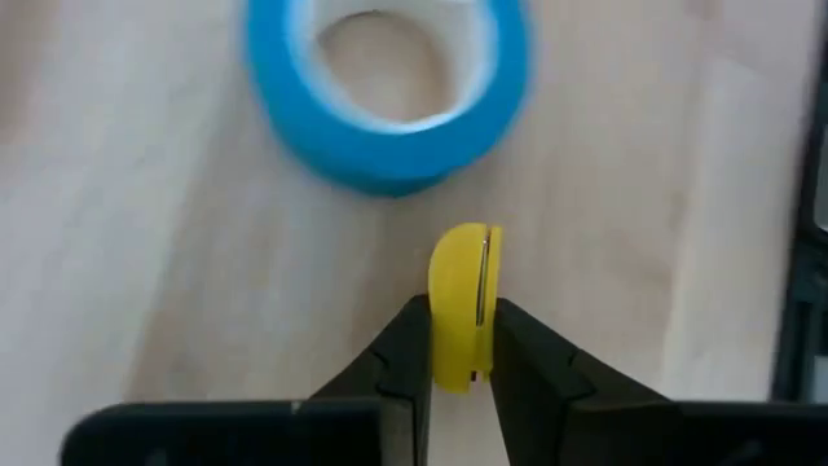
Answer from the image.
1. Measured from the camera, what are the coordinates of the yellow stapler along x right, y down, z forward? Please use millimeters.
(10, 14, 93)
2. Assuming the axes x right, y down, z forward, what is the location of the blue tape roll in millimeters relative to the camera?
(-7, -35, 101)
